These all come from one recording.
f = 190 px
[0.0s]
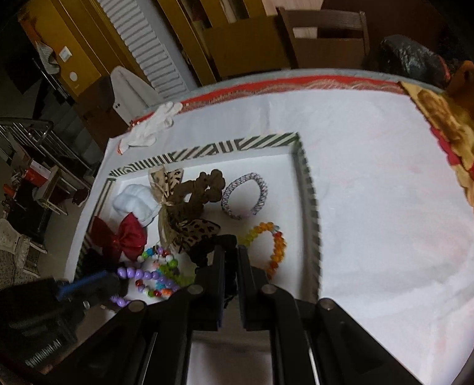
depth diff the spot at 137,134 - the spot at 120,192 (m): 0.092
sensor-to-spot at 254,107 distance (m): 0.330
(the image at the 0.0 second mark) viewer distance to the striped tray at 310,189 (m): 0.175
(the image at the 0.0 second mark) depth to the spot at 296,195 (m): 0.207
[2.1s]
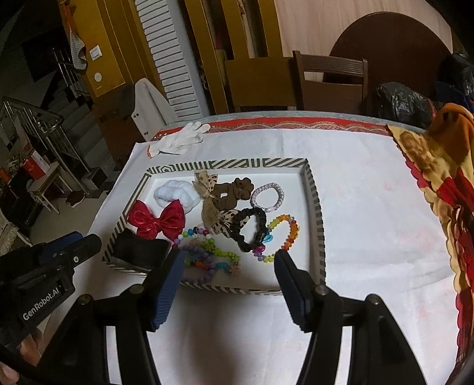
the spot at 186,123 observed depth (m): 0.591
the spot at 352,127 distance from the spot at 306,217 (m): 0.353
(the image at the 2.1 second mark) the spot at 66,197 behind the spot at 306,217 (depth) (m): 1.582
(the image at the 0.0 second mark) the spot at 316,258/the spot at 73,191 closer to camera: spot at 316,258
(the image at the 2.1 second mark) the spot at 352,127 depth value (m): 0.443
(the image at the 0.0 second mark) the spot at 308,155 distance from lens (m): 0.237
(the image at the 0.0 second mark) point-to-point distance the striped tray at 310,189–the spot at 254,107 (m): 0.224
